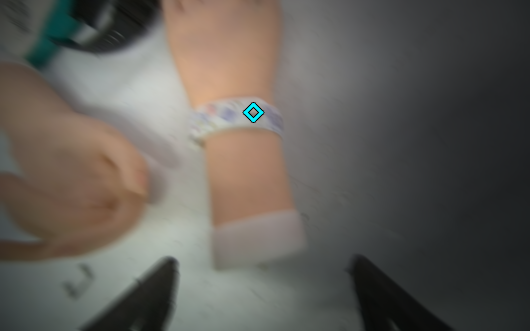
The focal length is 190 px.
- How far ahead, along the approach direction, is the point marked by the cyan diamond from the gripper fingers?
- Around 4 cm.
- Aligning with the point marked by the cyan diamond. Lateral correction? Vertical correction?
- 1 cm to the left, 7 cm up.
